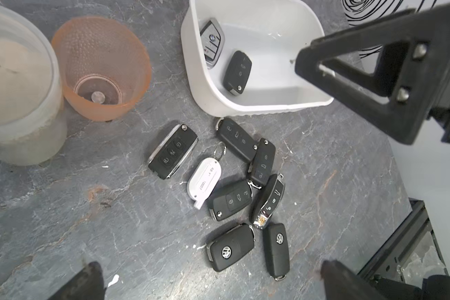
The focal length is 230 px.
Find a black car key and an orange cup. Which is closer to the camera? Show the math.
Black car key: at (227, 249), depth: about 27.4 cm
Orange cup: at (101, 52), depth: about 22.7 cm
Depths: 22.7 < 27.4
Answer: orange cup
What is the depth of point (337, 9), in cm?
56.0
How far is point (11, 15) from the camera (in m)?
0.123
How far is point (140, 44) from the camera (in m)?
0.203
